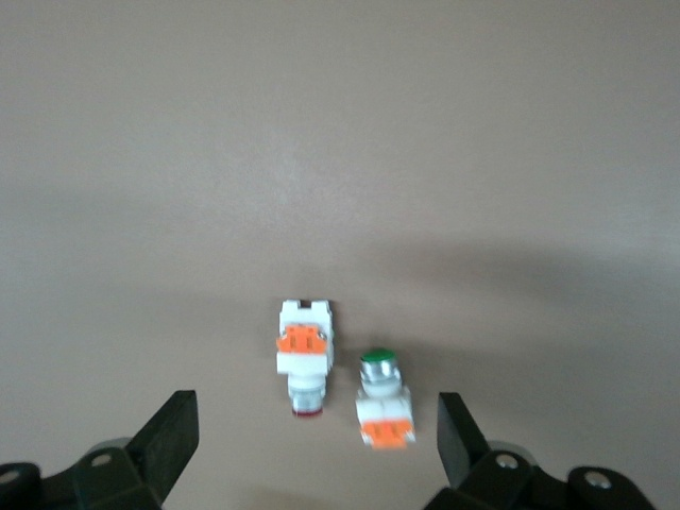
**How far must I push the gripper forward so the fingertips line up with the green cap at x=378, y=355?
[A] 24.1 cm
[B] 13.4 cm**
B

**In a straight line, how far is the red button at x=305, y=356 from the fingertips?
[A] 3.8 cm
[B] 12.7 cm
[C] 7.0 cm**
B

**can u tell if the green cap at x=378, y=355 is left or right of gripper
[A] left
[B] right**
B

